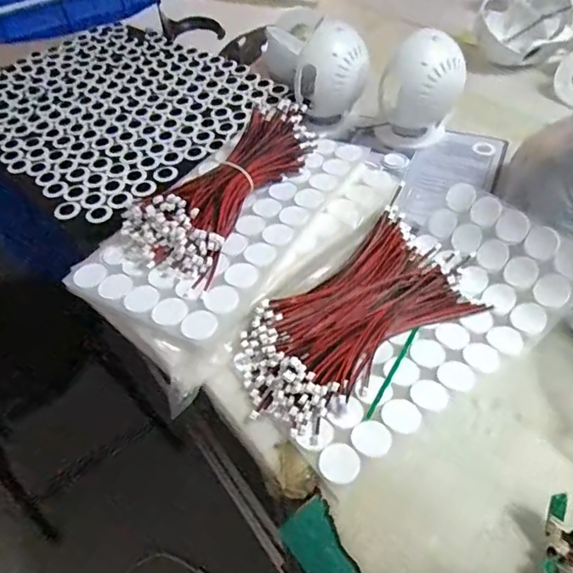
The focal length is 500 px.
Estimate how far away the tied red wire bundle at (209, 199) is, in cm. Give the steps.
Opposite edges: (284, 100), (151, 267)
Actual size ≈ 21.5 cm
Size in pixels = √((284 − 151)² + (267 − 100)²) = 213 px
Distance = focal length × actual size / size in pixels = 500 × 21.5 / 213 = 50.5 cm
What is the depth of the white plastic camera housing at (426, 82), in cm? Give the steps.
Opposite edges: (444, 32), (393, 148)
Actual size ≈ 15.7 cm
Size in pixels = √((444 − 393)² + (148 − 32)²) = 127 px
Distance = focal length × actual size / size in pixels = 500 × 15.7 / 127 = 61.8 cm
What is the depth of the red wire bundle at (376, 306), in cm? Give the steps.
Opposite edges: (252, 413), (470, 256)
Actual size ≈ 24.2 cm
Size in pixels = √((470 − 252)² + (413 − 256)²) = 269 px
Distance = focal length × actual size / size in pixels = 500 × 24.2 / 269 = 45.0 cm
